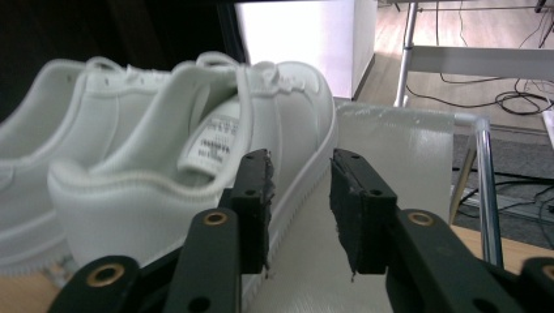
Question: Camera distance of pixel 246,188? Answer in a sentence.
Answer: From where the picture was taken, pixel 246,188 is about 3.1 in away.

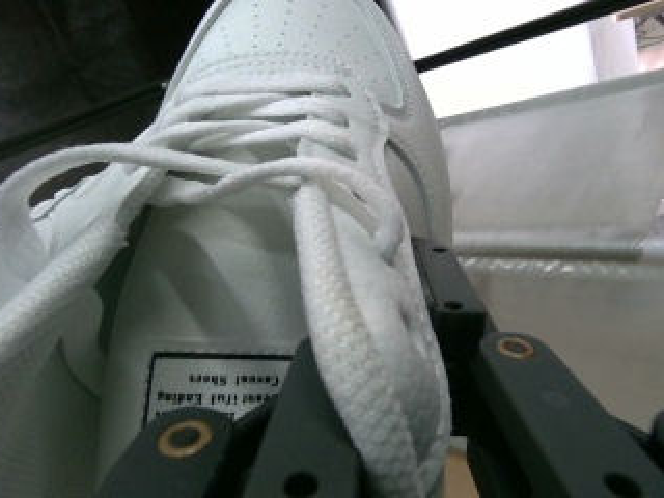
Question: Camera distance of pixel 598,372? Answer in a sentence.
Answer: From where the picture was taken, pixel 598,372 is about 14.1 in away.

